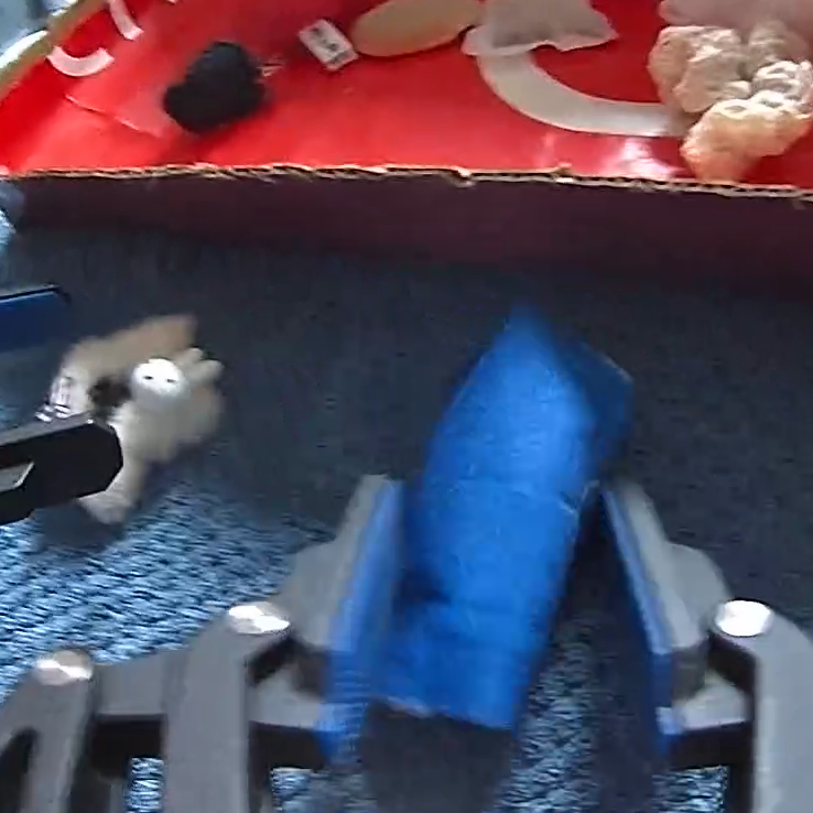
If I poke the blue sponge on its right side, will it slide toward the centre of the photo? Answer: yes
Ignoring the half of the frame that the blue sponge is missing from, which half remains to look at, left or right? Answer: right
